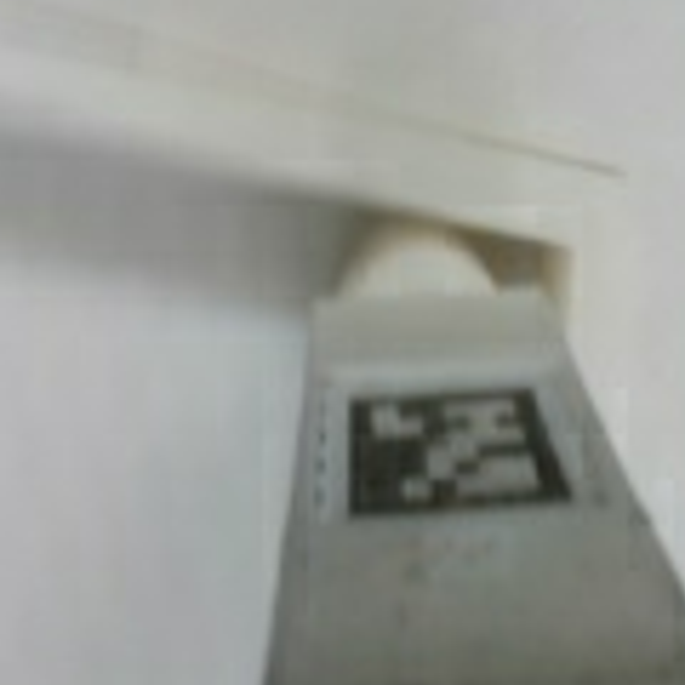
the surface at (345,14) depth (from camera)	12.4 centimeters
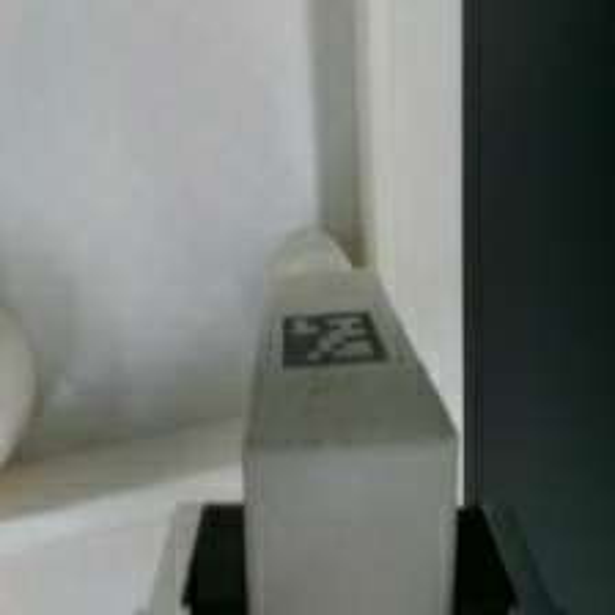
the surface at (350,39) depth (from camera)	14.9 centimeters
